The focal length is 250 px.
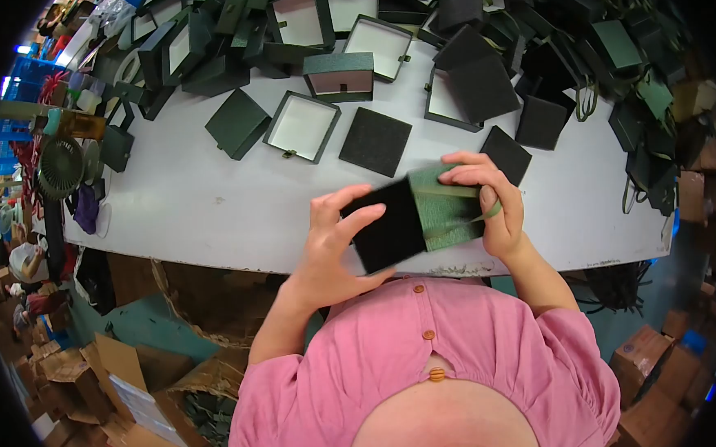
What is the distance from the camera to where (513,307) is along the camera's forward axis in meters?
0.239

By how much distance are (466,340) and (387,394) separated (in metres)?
0.094

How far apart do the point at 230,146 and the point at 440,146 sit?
0.323 metres

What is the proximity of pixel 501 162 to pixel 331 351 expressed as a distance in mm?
354

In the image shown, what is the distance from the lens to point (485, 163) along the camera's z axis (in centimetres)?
24.5

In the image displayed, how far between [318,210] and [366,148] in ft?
0.442

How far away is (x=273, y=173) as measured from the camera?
367mm

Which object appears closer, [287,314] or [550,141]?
[287,314]

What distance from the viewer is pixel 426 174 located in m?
0.269

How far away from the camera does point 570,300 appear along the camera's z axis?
262 millimetres

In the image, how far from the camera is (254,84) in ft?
1.178

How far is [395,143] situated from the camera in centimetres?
34.4

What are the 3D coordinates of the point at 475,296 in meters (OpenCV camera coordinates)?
(0.135, 0.084, 0.257)

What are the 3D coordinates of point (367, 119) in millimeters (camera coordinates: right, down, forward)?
(14, -150, 341)

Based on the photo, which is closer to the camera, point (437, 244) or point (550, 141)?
point (437, 244)

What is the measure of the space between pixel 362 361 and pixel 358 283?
87 mm

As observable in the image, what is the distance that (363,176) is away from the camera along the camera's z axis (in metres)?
0.356

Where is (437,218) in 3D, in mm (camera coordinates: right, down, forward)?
(87, -5, 268)

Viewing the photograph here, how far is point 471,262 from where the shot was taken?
1.209 ft

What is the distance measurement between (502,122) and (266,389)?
49.3cm
